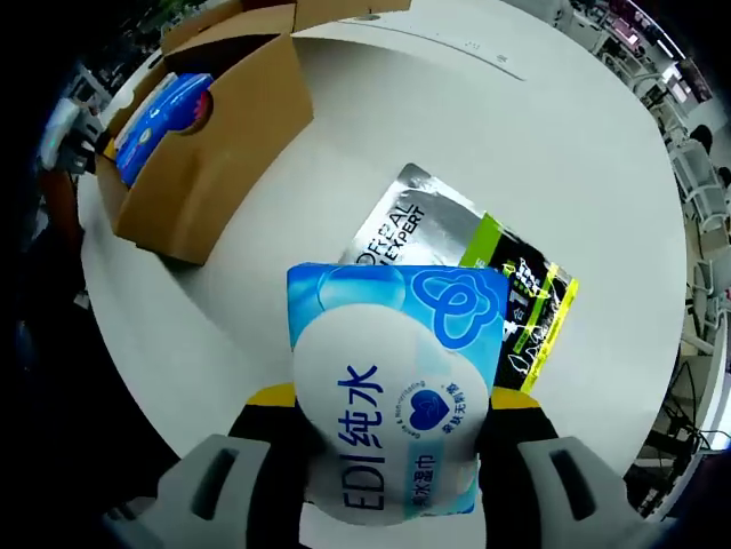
The soft blue wipes pack at (394, 395) lies at a distance from the table at (457, 137) of about 18.6 centimeters.
By my estimate, the table at (457, 137) is 16.3 centimeters from the camera.
Measured in 3D, the distance from the spot at pixel (186, 204) to the silver pouch at (428, 227) is 15.7 centimeters.
Of the silver pouch at (428, 227) and the soft blue wipes pack at (394, 395), the more remote from the camera is the silver pouch.
Of the spot at pixel (434, 279) and the spot at pixel (186, 204), the more distant from the viewpoint is the spot at pixel (186, 204).
The distance between the camera and the spot at pixel (479, 423) comes out to 7.0 centimeters.
The distance separating the spot at pixel (384, 296) and the spot at pixel (344, 415) is roughly 4.2 centimeters.
Between the spot at pixel (221, 216) and the spot at pixel (344, 415), the one that lies farther from the camera is the spot at pixel (221, 216).
